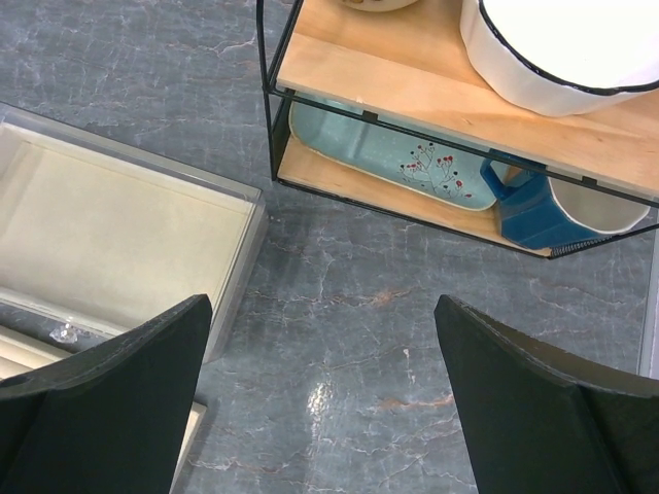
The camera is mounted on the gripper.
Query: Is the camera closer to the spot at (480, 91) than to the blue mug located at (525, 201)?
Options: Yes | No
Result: Yes
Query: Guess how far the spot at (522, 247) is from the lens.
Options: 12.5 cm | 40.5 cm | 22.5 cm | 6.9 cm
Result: 40.5 cm
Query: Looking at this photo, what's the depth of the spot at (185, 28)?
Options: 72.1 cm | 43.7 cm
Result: 43.7 cm
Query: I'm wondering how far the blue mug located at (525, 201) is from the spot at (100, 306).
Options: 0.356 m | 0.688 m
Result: 0.356 m
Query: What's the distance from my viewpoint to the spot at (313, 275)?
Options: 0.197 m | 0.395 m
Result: 0.395 m
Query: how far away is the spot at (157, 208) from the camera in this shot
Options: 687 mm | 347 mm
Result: 347 mm
